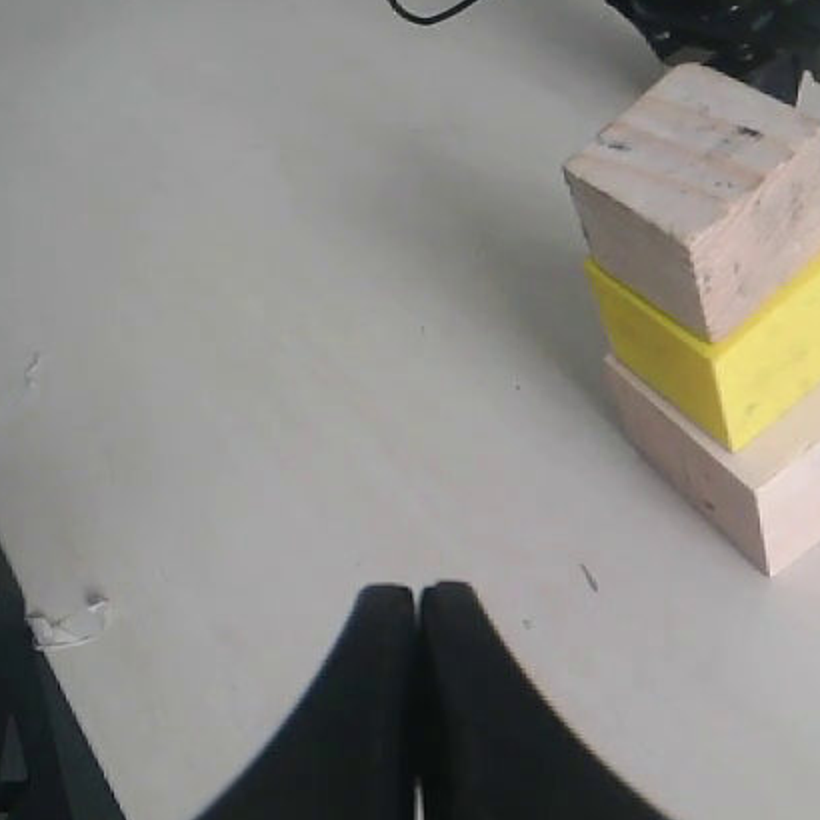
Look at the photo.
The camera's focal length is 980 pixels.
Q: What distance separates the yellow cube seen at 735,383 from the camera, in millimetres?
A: 307 millimetres
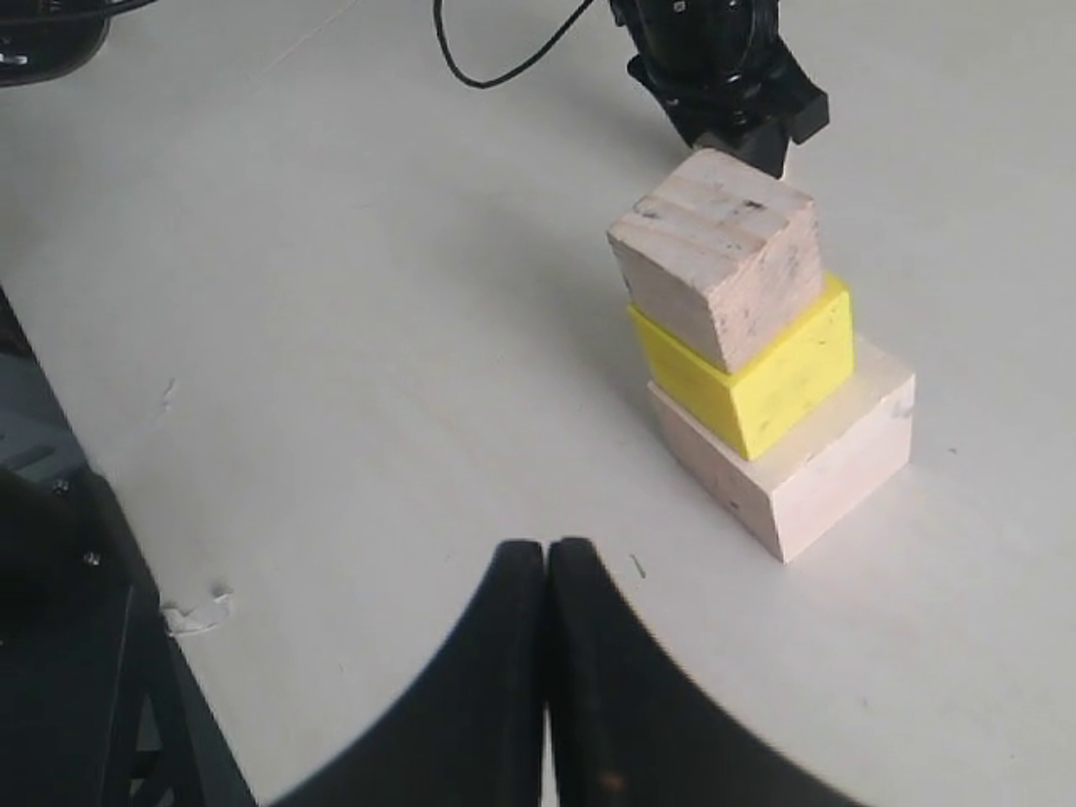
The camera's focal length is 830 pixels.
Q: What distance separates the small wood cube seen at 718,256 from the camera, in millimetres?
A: 273 millimetres
